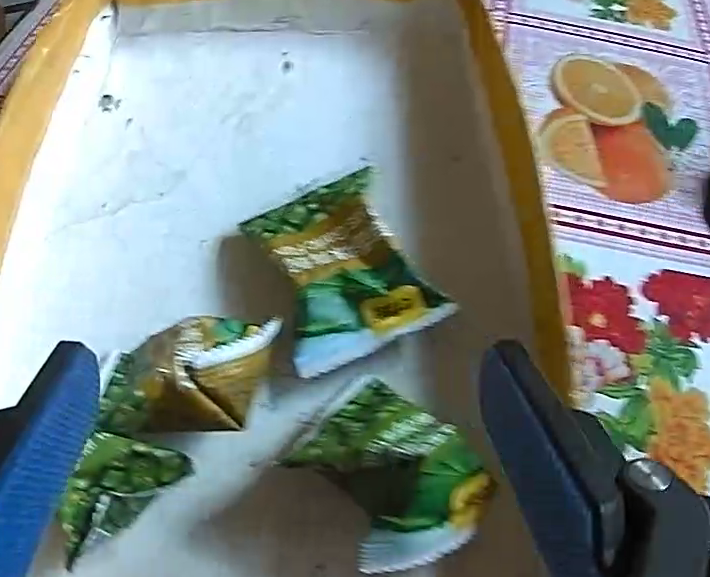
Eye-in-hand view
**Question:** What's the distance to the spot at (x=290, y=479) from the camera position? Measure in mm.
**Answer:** 184 mm.

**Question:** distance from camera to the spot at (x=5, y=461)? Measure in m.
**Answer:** 0.077 m.

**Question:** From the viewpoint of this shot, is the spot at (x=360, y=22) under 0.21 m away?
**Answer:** Nope.

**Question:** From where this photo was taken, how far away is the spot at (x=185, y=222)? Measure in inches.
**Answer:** 9.0 in.

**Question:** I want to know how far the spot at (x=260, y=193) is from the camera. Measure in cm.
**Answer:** 23.7 cm.

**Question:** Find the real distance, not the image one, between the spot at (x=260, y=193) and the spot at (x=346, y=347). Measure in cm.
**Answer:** 7.8 cm.

